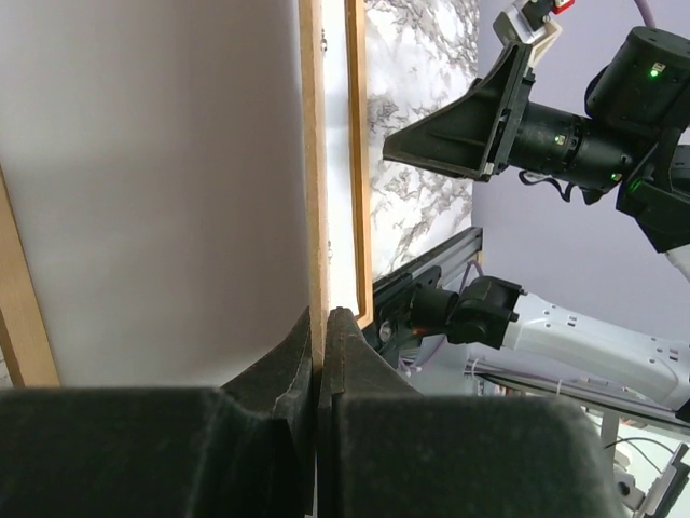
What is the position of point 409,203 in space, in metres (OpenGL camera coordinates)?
(0.084, 0.084, -0.583)

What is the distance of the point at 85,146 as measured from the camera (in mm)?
236

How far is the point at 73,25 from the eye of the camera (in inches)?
8.80

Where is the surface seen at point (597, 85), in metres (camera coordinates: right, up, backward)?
(0.204, 0.145, -0.340)

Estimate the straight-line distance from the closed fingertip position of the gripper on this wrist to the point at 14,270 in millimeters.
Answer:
180

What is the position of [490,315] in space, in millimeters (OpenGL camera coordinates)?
(176, -64, -523)

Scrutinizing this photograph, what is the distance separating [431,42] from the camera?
0.578 m

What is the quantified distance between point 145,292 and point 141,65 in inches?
5.61

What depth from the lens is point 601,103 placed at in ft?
1.108

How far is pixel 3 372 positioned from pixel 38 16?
18.3 centimetres

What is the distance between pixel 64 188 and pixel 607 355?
53.3cm

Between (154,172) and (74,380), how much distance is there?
136 mm

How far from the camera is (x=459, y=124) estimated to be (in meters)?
0.332

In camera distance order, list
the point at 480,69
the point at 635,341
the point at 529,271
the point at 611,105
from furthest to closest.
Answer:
the point at 529,271 → the point at 480,69 → the point at 635,341 → the point at 611,105

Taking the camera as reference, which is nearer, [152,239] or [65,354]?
[65,354]

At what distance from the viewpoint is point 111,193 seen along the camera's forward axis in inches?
9.90

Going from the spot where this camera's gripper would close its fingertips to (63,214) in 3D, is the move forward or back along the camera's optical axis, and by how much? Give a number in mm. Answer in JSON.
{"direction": "forward", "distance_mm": 82}

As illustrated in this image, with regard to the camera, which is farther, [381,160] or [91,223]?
[381,160]

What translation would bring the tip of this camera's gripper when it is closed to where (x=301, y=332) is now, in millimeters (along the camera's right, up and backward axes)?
(-6, 0, 36)

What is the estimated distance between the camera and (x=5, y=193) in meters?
0.208

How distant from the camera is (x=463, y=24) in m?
0.659

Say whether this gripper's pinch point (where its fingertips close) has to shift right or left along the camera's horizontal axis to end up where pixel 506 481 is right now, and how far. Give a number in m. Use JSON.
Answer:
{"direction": "right", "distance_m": 0.017}

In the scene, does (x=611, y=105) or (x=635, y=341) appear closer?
(x=611, y=105)

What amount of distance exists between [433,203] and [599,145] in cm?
31.5

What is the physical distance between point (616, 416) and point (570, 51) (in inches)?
25.24

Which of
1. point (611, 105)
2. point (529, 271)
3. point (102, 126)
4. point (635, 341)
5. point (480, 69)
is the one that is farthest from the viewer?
point (529, 271)

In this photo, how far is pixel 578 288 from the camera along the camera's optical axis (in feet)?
2.578
